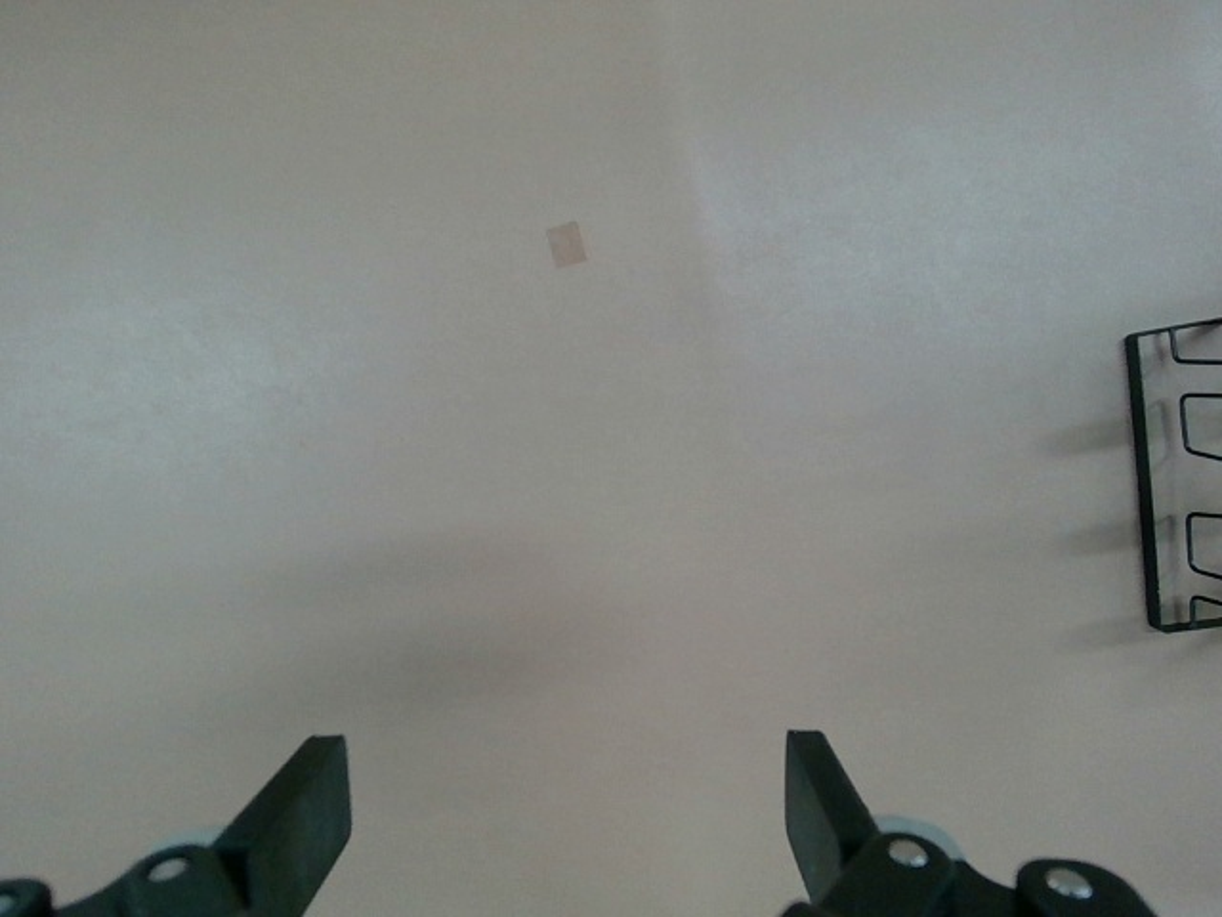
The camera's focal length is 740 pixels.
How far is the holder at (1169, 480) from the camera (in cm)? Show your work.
Real size ≈ 22.7 cm
Opposite edges: (1173, 327), (1173, 631)
Apparent size = 631 - 327 = 304 px
Distance = focal length * real size / apparent size = 740 * 22.7 / 304 = 55.3 cm
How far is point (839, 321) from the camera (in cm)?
54.2
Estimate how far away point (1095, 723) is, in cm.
56.7
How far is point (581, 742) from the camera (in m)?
0.584
